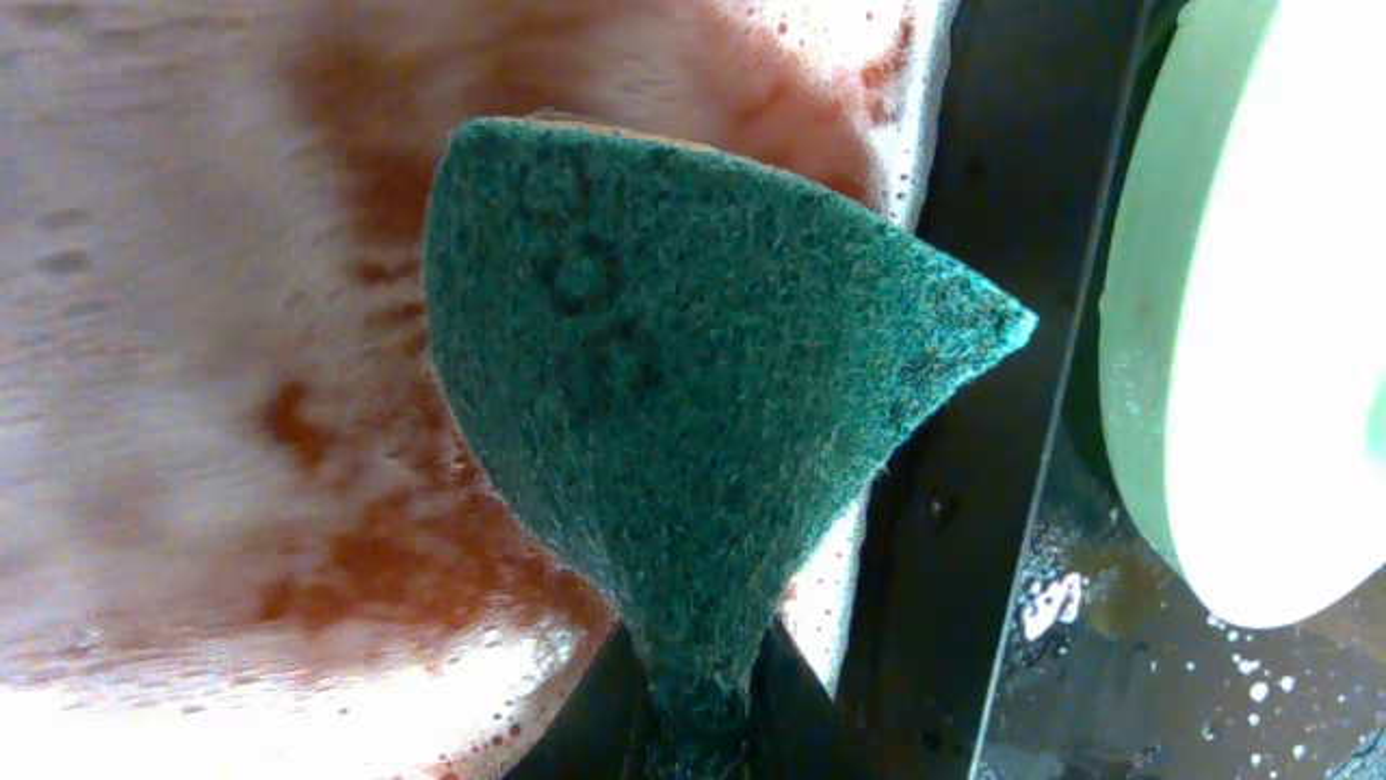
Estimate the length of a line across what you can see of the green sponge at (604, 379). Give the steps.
Actual span ≈ 5.0 cm
Endpoints: (427, 257), (823, 530)
Span in pixels = √((823 − 427)² + (530 − 257)²) = 481 px
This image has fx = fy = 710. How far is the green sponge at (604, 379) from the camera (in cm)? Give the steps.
Distance from the camera = focal length × actual span / span in pixels = 710 × 5.0 / 481 = 7.4 cm
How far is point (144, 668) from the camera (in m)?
0.09
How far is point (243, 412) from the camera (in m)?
0.09
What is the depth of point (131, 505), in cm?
8.2
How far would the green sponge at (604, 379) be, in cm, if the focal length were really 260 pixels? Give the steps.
Distance from the camera = focal length × actual span / span in pixels = 260 × 5.0 / 481 = 2.7 cm
